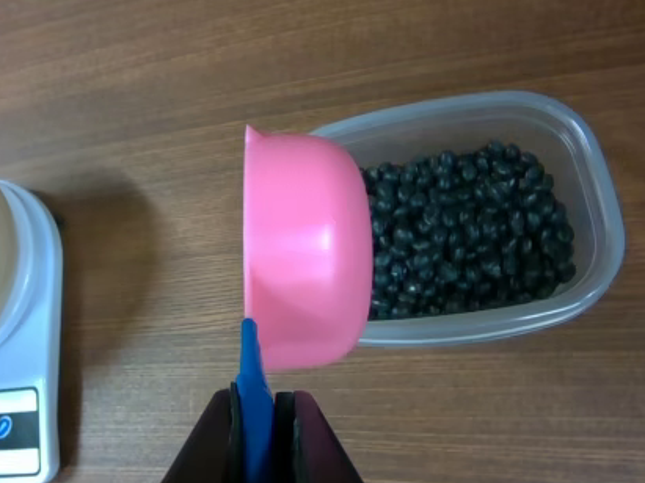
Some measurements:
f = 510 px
How far from pixel <138, 35> is pixel <347, 402> in millimeters? Number only.
331
Going by depth from the camera, is pixel <159, 253> the nearer one relative to pixel <608, 366>? Reply YES or NO.
NO
From the camera, how far is pixel <612, 143> in millimeters? Number only.
325
Let me know the depth of pixel <138, 35>. (Unit: millimeters) Number only.
406
Kindly provide the distance between pixel <608, 366> and pixel <159, 253>. (Unit: millimeters) Number only.
282
Not the pixel distance, the real one: how far is pixel <8, 193> from pixel <79, 168> in millimeters? Number only.
58
Is the distance from the camera to pixel <79, 168> smaller than the distance from the camera to pixel <347, 402>? Reply YES or NO.
NO
